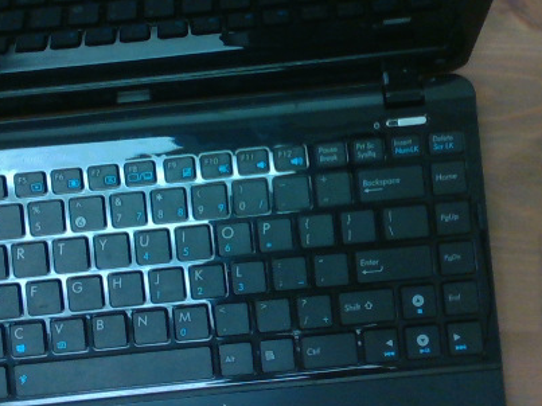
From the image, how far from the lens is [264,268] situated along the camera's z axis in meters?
0.303

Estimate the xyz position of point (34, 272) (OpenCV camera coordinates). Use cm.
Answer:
(-8.7, 2.5, 30.2)

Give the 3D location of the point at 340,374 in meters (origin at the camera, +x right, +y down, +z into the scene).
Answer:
(0.025, 0.062, 0.302)

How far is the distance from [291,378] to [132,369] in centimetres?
5.8

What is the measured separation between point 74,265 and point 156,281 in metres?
0.031

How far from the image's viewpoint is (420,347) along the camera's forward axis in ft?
0.991

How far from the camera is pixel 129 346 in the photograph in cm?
30.2

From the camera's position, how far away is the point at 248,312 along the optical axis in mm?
303

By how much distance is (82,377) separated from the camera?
0.301m

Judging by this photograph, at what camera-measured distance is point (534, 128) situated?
12.88 inches

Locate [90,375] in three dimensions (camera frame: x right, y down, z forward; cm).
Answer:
(-6.5, 6.3, 30.1)

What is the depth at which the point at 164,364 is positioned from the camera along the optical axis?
0.301m

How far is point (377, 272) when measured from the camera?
0.301 meters

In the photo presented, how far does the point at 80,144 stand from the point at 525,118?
6.88 inches

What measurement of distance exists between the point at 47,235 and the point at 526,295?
184 millimetres

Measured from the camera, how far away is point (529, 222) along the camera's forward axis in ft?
1.065

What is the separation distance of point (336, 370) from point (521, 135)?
118 millimetres
